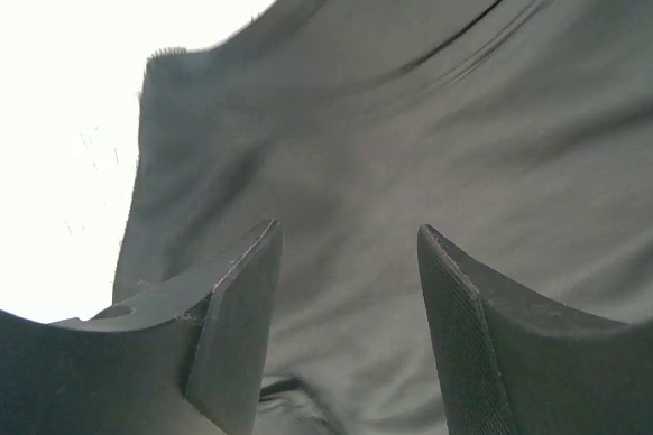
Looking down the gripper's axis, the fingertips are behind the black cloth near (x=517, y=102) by 58 millimetres.
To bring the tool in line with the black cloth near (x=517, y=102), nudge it right.
